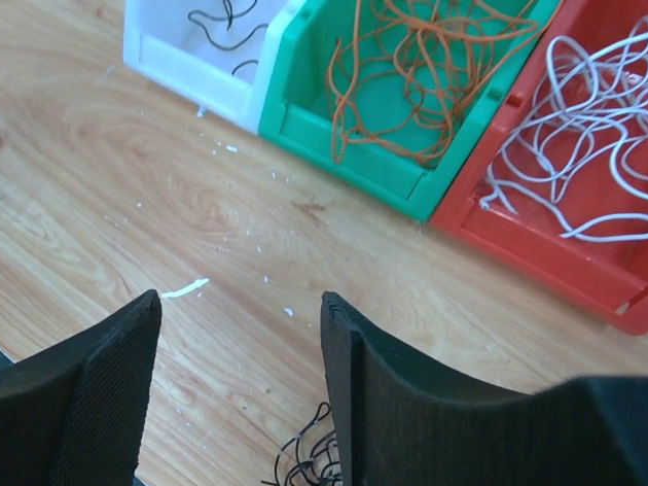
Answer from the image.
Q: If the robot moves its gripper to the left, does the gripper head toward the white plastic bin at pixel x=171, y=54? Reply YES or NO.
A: YES
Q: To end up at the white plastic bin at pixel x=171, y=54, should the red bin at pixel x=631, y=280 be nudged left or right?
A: Left
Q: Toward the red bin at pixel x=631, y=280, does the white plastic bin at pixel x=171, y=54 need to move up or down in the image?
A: Down
